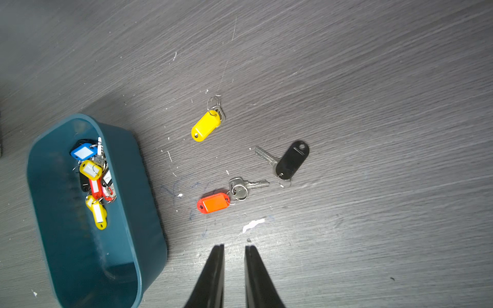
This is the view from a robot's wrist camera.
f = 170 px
Q: Viewed from the camera, which direction does the yellow-tag key at x=213, y=118 move if it trades places with the black-fob key at x=295, y=155: left or right?
A: Right
Q: Would the horizontal pixel coordinate of the centre be larger than that of the yellow-tagged key at x=93, y=203?
A: Yes
Q: After rotating the image 180 degrees, does the yellow-tag key at x=213, y=118 appear to the left of the black-fob key at x=295, y=155?
A: No
Q: From the camera's own point of view, is the yellow-tagged key at x=93, y=203 toward its right or left?
A: Left
